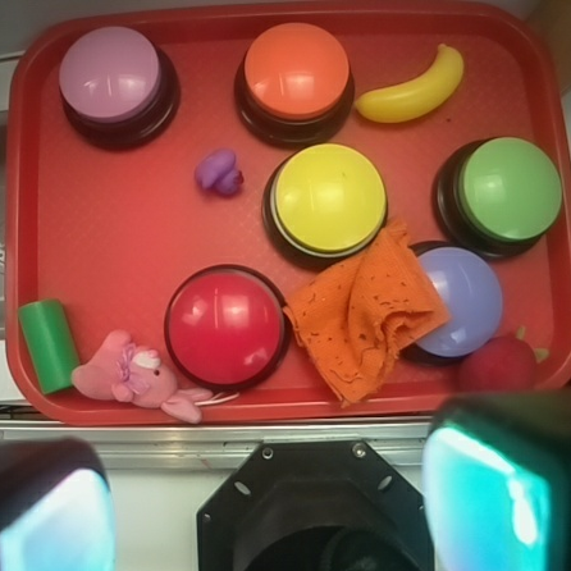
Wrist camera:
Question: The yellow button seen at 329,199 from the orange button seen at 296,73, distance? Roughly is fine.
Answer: Just about 9 cm.

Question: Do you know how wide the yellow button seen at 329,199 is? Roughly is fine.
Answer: That'd be about 8 cm.

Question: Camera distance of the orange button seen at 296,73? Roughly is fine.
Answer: The orange button seen at 296,73 sits about 28 cm away.

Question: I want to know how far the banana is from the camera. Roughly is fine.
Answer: 29 cm from the camera.

